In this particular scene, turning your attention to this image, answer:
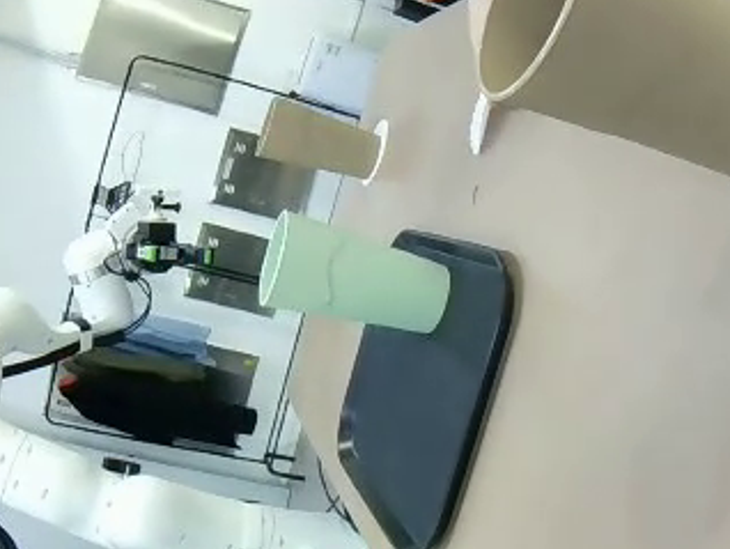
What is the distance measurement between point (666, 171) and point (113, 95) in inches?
164.94

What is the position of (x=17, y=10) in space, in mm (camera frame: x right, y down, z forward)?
(-1870, -1468, 4118)

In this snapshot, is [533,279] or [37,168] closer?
[533,279]

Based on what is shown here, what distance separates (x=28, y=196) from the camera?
418.7 cm

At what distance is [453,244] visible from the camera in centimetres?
72.4

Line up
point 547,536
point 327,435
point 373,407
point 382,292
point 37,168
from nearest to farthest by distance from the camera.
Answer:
point 547,536, point 382,292, point 373,407, point 327,435, point 37,168

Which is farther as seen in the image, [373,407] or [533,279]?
[373,407]

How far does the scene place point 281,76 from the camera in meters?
4.47

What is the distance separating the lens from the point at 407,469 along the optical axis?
2.349 feet

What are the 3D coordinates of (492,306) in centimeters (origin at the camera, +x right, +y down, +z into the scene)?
(9.8, 2.4, 63.8)

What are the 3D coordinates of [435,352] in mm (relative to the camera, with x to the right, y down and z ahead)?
(62, 69, 735)

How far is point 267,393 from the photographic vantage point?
14.687ft

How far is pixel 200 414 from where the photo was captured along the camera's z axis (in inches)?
172.59

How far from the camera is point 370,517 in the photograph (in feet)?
2.57

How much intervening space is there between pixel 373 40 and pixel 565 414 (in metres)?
4.30

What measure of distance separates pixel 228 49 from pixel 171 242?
326.4 cm

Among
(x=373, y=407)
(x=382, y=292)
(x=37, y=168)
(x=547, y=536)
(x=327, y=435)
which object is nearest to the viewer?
(x=547, y=536)

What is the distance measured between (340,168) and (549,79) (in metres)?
0.85

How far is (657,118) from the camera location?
0.31 meters

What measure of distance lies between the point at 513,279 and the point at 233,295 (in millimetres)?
3884

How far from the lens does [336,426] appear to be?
990 millimetres

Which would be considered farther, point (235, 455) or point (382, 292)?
point (235, 455)

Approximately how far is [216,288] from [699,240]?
4097 millimetres
